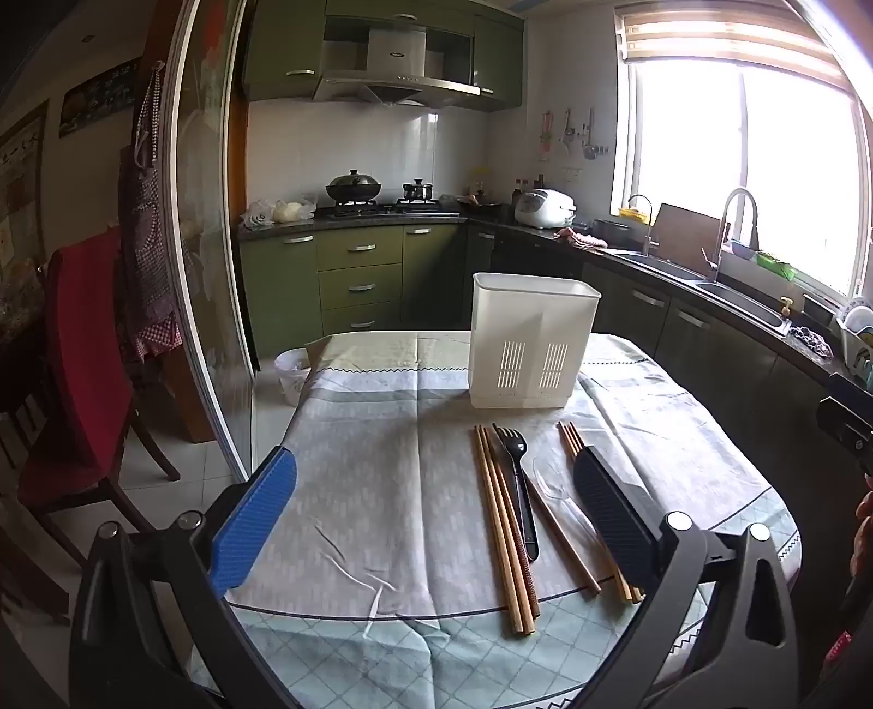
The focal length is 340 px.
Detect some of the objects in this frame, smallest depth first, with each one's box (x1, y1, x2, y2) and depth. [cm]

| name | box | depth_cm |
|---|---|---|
| wooden chopstick | [474, 427, 523, 633] | 19.2 |
| wooden chopstick | [476, 426, 535, 634] | 20.1 |
| black plastic fork | [492, 424, 539, 561] | 34.4 |
| white plastic container | [468, 273, 601, 408] | 36.6 |
| wooden chopstick | [558, 422, 638, 603] | 36.6 |
| wooden cutting board | [651, 203, 720, 275] | 116.4 |
| white rice cooker | [515, 189, 576, 229] | 153.0 |
| white trash bin | [274, 348, 310, 406] | 156.1 |
| black wok with lid | [326, 170, 381, 203] | 164.0 |
| small black pot | [403, 178, 433, 201] | 190.0 |

